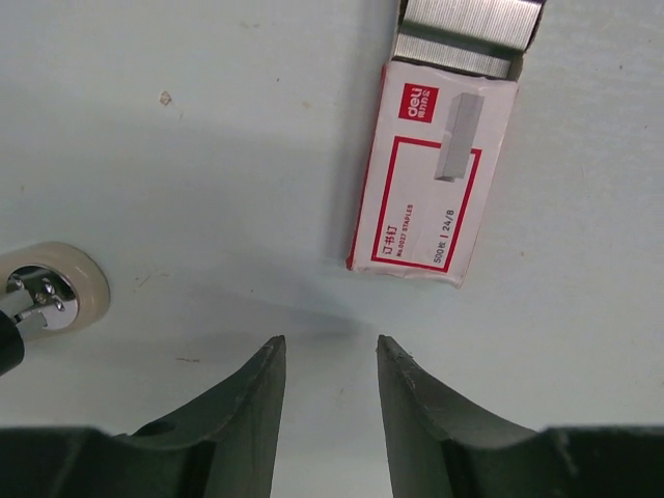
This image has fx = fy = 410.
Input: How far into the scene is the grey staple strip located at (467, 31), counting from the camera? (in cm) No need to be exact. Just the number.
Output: 11
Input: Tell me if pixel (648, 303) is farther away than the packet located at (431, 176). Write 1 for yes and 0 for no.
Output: 1
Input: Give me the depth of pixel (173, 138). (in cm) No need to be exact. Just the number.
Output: 13
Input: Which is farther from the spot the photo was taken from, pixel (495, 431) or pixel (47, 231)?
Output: pixel (47, 231)
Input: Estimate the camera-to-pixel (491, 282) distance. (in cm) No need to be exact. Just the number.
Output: 15
